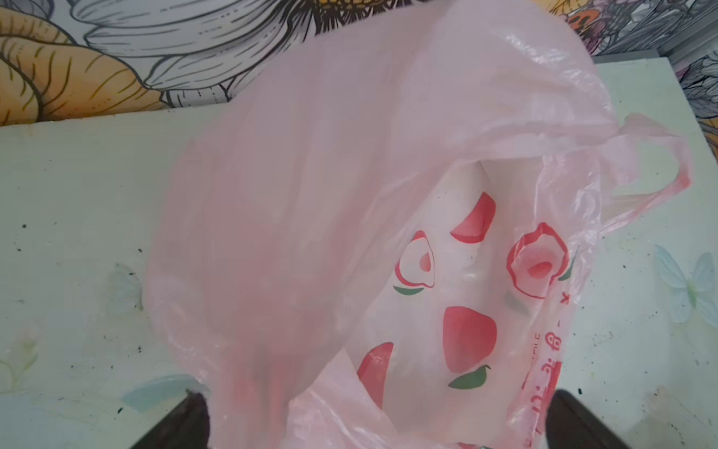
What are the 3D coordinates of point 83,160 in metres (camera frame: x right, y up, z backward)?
(-0.195, 0.043, -0.270)

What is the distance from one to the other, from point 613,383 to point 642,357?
0.05 meters

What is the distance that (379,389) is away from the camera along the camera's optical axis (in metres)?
0.29

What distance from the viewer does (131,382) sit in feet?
0.82

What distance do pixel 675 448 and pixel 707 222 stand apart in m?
0.27

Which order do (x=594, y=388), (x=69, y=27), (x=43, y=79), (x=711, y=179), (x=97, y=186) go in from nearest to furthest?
(x=69, y=27), (x=43, y=79), (x=97, y=186), (x=594, y=388), (x=711, y=179)

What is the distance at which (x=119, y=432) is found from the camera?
9.54 inches

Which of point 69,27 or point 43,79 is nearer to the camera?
point 69,27

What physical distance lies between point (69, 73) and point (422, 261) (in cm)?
28.1

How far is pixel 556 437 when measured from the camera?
85 mm

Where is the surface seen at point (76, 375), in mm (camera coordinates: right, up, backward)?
(-175, -87, -243)

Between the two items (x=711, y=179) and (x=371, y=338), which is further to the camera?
(x=711, y=179)

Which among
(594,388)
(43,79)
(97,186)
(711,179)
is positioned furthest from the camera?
(711,179)

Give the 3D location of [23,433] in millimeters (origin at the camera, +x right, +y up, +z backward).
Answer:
(-194, -113, -231)

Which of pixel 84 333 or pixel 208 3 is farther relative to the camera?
pixel 84 333

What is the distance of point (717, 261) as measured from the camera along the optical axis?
436 millimetres

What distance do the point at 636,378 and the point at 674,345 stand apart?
7.3 cm

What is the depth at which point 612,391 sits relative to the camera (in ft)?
1.14

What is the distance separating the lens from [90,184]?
0.880 feet

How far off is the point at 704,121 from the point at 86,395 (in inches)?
32.00

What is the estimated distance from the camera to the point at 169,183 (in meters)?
0.28

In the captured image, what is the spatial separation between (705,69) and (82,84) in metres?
0.78

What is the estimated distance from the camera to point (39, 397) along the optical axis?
0.24 meters
